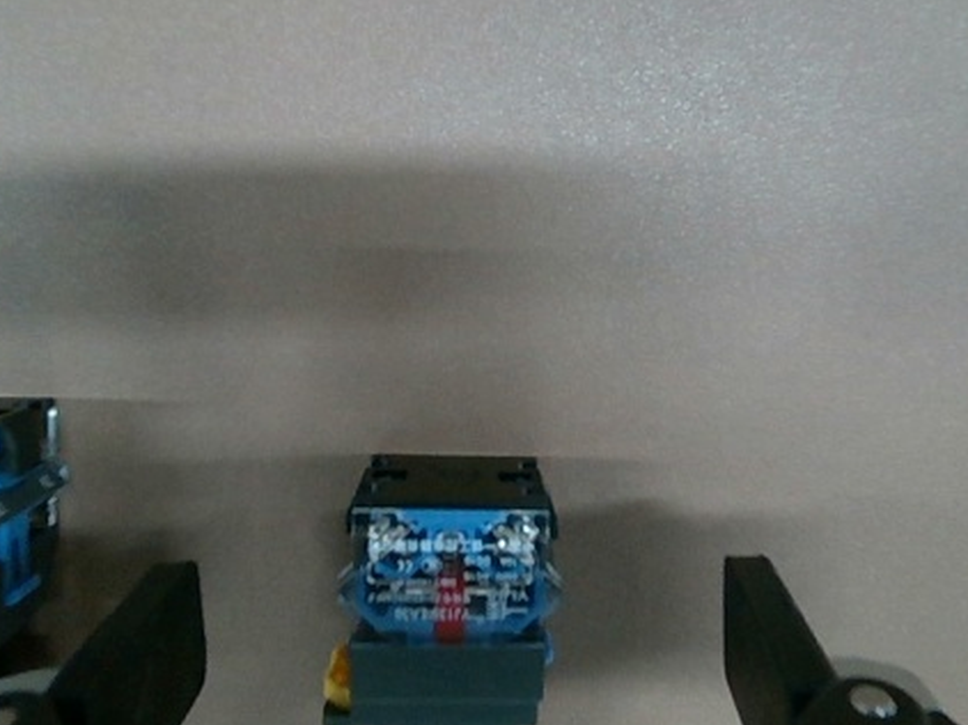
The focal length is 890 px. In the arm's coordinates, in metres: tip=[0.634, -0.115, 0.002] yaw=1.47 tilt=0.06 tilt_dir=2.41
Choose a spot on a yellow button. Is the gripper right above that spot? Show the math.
Yellow button: pixel (338, 680)
Where the gripper would land: (463, 574)
Error right in the picture ≈ -0.021 m
Error up in the picture ≈ -0.012 m
Picture right, in the arm's axes = (cos(yaw), sin(yaw)) = (cos(1.47), sin(1.47)) = (0.101, 0.995)
Picture up, in the arm's axes = (-sin(yaw), cos(yaw)) = (-0.995, 0.101)
Move = error right × picture right + error up × picture up = -0.021 × (0.101, 0.995) + (-0.012) × (-0.995, 0.101) = (0.010, -0.022) m
Goal = tip + move = (0.634, -0.115) + (0.010, -0.022) = (0.644, -0.137) m
Length of the move = √(0.010² + (-0.022)²) = 0.024 m
Lined up (within 0.02 m)? 0.024 ≥ 0.02, so no
